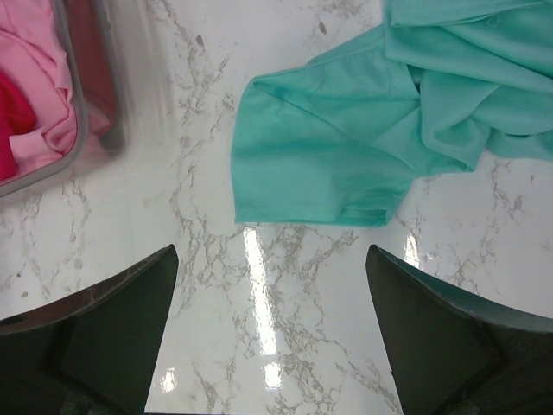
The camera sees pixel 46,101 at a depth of 14.1 in.
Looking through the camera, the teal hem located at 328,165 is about 11.4 in away.
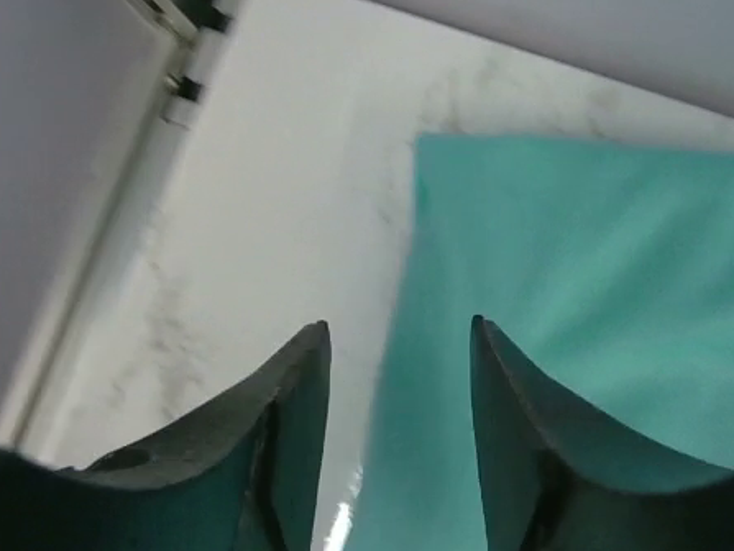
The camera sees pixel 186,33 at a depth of 9.6 in.
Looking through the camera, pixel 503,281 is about 7.9 in away.
